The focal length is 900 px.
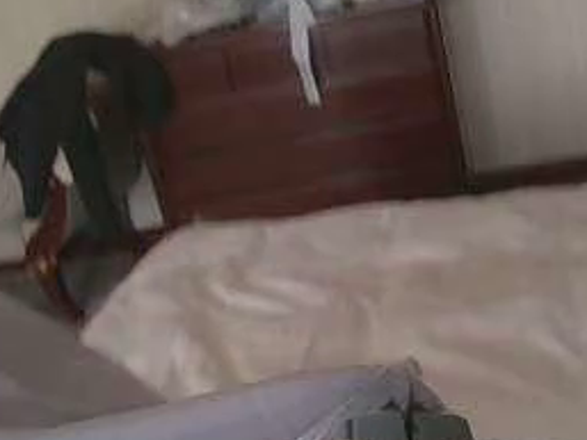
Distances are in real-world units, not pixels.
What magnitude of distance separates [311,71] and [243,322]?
6.124ft

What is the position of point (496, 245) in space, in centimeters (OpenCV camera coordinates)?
(33.6, 4.2, 145.8)

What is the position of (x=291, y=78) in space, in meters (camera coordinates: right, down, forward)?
(-0.004, -0.499, 3.173)

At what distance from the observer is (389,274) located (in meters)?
1.43

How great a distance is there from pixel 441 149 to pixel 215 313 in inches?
73.87

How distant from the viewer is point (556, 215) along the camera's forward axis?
1532mm

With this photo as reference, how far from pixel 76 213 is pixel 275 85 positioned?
84.7 cm

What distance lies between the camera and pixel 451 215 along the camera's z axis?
1.60 meters

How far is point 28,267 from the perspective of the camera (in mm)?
3278

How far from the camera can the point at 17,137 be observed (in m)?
3.17

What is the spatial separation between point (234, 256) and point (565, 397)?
32.37 inches

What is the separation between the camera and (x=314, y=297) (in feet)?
4.61

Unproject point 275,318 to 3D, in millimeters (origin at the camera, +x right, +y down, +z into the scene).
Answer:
(-26, 150, 1368)

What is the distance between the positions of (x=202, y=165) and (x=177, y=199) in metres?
0.17

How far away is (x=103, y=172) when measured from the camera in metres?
3.09

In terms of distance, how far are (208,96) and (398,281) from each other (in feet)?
6.53

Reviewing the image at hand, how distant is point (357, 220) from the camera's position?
1.70m

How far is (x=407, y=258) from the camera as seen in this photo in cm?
148.3
